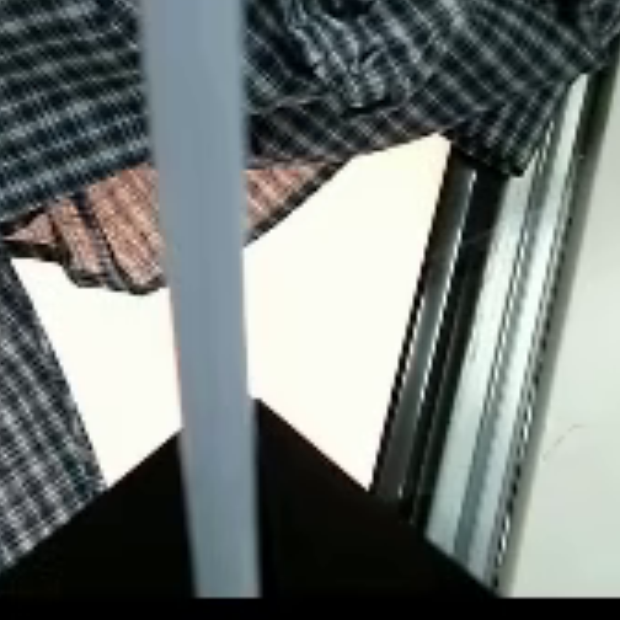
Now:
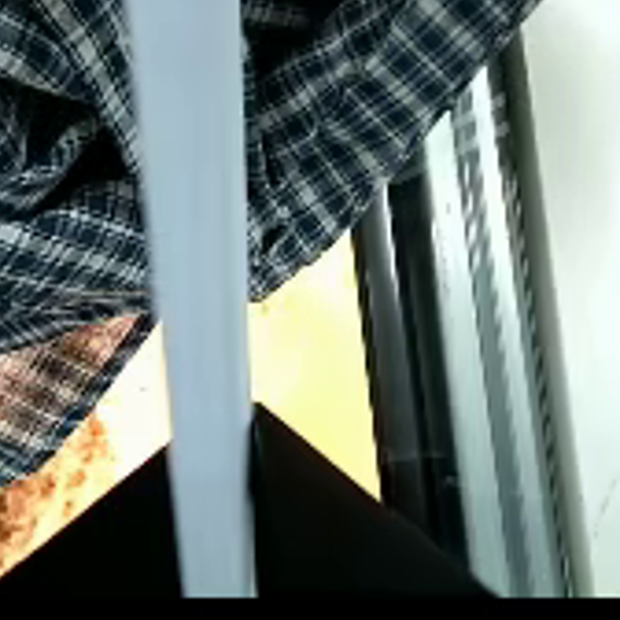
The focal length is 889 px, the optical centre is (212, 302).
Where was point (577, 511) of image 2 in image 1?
[538, 441]
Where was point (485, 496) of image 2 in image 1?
[471, 405]
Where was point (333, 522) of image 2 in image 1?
on the gripper
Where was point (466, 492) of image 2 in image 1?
[458, 397]
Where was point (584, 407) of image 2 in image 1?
[570, 364]
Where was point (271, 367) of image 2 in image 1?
[347, 244]
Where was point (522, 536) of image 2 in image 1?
[488, 446]
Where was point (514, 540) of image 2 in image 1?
[482, 446]
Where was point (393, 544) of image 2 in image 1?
on the gripper
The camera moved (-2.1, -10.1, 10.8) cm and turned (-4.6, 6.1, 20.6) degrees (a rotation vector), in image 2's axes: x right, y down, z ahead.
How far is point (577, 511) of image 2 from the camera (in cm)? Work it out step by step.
In image 1: (538, 441)
Lens distortion: small
Without the rotation = (538, 441) rotated by (4.6, -6.1, -20.6) degrees = (449, 265)
Shift in y = 265 - 511 = -246 px
Pixels from centre = 265 - 302 = -37 px
Depth = (focal length · move down - pixels from centre · move ahead) / shift = (889 · (-10.1) - (-37) · 10.8) / (-246) = (-8978.9 - (-399.6)) / (-246) = -8579.3 / (-246) = 34.9 cm
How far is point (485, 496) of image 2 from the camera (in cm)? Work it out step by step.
In image 1: (471, 405)
Lens distortion: small
Without the rotation = (471, 405) rotated by (4.6, -6.1, -20.6) degrees = (379, 255)
Shift in y = 255 - 496 = -241 px
Pixels from centre = 255 - 302 = -47 px
Depth = (focal length · move down - pixels from centre · move ahead) / shift = (889 · (-10.1) - (-47) · 10.8) / (-241) = (-8978.9 - (-507.6)) / (-241) = -8471.3 / (-241) = 35.2 cm
